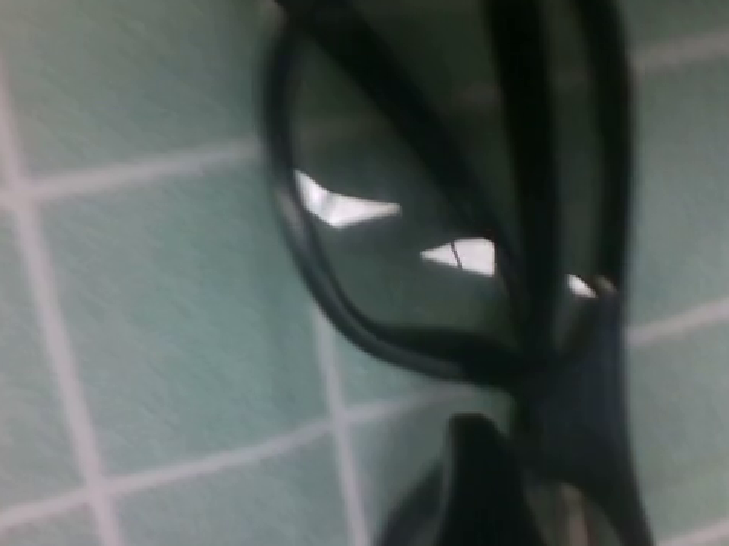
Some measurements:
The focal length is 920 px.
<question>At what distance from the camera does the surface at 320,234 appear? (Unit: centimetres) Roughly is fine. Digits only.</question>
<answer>15</answer>
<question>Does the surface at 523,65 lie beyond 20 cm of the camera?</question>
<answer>no</answer>
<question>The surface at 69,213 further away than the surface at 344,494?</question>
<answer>no</answer>
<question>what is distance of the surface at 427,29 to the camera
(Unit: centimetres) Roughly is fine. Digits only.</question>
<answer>14</answer>
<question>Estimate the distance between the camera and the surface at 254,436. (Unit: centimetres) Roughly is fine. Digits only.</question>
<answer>15</answer>
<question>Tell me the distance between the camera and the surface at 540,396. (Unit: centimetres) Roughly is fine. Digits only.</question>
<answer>17</answer>
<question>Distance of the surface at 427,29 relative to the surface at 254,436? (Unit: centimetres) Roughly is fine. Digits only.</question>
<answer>7</answer>
